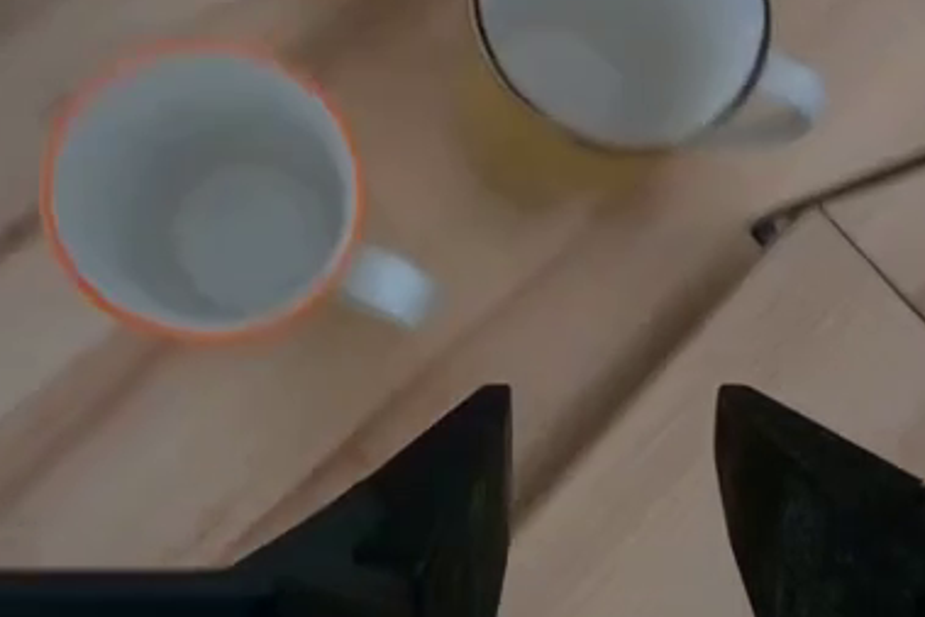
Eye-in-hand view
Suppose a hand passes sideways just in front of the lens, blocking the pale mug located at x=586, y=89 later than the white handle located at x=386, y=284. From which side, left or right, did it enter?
left
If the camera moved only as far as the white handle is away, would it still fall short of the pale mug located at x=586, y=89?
yes
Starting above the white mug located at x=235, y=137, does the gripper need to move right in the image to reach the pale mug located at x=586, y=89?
yes
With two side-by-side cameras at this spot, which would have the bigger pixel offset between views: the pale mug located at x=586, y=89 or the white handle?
the white handle
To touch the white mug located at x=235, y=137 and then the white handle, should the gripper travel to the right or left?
right
